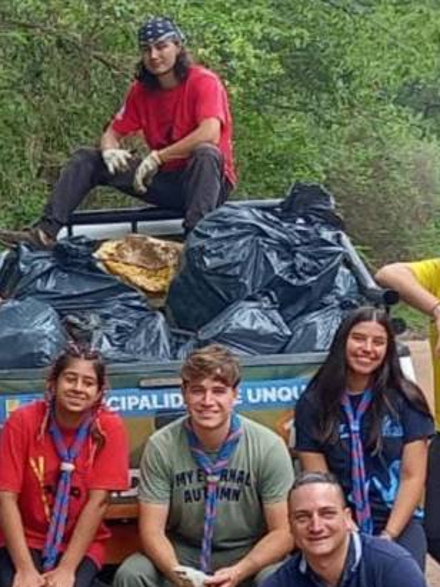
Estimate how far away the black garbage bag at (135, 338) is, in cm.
502.7
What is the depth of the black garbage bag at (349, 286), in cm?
546.5
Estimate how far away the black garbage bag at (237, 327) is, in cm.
493.0
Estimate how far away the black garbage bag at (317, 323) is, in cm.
498.4
